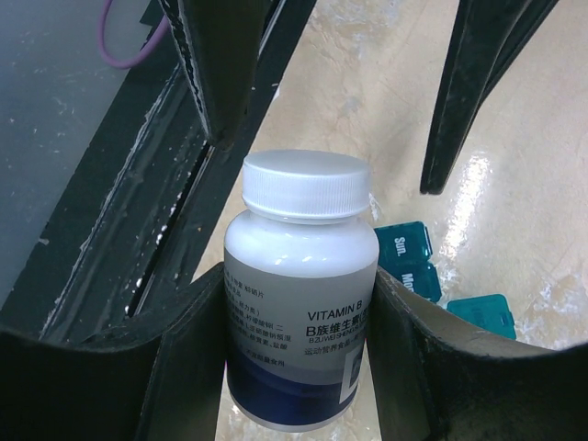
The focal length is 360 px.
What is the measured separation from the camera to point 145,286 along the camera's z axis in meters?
0.306

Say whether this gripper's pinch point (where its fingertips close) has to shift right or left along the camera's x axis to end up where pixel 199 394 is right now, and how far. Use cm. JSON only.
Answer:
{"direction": "left", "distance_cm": 2.6}

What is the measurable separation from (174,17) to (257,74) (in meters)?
0.253

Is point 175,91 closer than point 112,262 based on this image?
No

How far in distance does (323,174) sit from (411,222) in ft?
0.574

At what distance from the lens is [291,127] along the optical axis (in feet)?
1.038

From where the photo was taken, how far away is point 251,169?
0.101m

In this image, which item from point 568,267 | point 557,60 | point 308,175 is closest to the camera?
point 308,175

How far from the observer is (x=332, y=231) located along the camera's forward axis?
0.102 metres

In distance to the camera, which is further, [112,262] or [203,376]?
[112,262]

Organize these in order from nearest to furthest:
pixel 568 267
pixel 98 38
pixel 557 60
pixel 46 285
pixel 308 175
pixel 308 175 → pixel 568 267 → pixel 557 60 → pixel 46 285 → pixel 98 38

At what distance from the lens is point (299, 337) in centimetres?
10.4

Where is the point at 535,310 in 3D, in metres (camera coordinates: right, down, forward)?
(0.163, 0.059, 0.249)

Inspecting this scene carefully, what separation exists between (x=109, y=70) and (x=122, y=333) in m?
0.368

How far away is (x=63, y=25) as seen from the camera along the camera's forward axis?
0.382 m

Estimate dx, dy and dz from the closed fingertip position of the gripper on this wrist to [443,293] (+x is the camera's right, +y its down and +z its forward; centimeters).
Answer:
(10.5, 3.1, 11.3)

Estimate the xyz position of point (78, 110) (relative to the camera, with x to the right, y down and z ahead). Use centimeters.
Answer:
(-21.9, -11.3, 35.2)

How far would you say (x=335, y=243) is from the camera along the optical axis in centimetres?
10.1

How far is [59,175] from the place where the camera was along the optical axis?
0.337 metres

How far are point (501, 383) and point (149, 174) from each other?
32.6 centimetres

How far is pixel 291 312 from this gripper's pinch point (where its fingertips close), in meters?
0.049

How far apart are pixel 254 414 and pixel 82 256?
0.264 m

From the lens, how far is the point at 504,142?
281 millimetres

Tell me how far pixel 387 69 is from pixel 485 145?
0.106 meters

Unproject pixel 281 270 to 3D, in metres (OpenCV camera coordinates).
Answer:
(-0.005, 0.012, 0.098)

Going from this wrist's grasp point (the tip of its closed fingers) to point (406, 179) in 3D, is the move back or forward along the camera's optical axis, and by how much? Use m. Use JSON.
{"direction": "forward", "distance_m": 0.138}

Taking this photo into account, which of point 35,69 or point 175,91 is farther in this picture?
point 35,69
